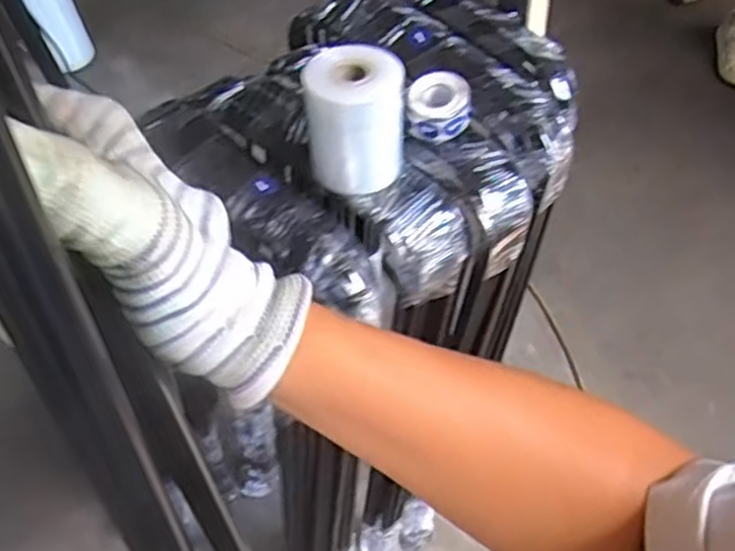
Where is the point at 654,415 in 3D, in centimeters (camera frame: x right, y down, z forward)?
(53.7, 26.3, 139.2)

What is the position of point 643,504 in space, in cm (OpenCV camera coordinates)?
(10.0, 8.4, 27.1)

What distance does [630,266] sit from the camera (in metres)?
1.891

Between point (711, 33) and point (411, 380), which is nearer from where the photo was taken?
point (411, 380)

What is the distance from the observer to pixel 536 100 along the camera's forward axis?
0.713 meters

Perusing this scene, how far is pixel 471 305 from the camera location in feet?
2.403

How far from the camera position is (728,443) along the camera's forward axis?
1380 millimetres

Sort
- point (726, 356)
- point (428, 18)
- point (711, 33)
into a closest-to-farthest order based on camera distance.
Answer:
point (428, 18) < point (726, 356) < point (711, 33)

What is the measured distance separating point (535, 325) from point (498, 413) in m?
1.300

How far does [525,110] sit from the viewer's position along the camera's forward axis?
2.334 ft

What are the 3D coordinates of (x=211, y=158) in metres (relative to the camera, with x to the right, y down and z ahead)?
(-0.150, -0.113, 0.727)

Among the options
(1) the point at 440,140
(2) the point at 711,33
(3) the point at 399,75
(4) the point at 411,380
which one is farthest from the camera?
(2) the point at 711,33

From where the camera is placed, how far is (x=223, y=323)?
9.23 inches

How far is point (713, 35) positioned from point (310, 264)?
1796mm

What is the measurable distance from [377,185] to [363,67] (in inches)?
4.39

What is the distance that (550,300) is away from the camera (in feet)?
5.048

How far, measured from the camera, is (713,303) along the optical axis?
1.789m

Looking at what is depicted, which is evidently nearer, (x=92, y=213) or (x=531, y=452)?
(x=92, y=213)

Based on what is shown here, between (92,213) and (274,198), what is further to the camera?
(274,198)

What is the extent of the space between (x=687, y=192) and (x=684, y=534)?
165.4cm

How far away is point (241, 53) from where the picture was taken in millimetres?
2200

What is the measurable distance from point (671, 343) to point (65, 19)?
1.742 metres

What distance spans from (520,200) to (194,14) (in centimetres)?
193.1
